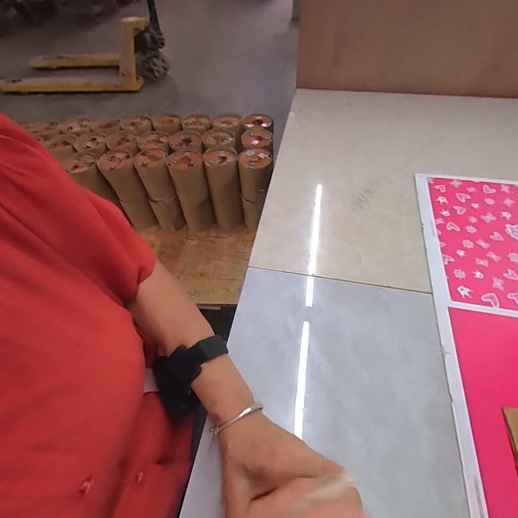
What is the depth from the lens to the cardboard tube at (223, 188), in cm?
78.8
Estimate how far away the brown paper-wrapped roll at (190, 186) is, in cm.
77.3
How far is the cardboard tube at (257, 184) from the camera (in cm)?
77.2
